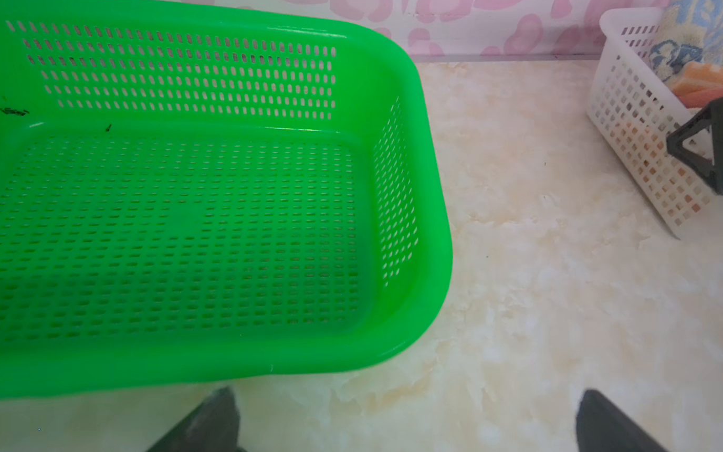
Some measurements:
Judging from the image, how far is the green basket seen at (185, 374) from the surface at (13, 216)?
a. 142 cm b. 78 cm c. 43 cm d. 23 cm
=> d
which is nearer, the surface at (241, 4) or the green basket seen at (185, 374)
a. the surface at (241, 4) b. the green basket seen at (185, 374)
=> b
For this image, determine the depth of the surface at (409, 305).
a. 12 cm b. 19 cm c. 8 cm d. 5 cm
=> b
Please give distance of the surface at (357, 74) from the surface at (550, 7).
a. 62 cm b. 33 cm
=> b
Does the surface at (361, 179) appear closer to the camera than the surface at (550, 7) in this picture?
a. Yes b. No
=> a
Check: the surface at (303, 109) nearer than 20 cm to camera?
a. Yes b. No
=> b
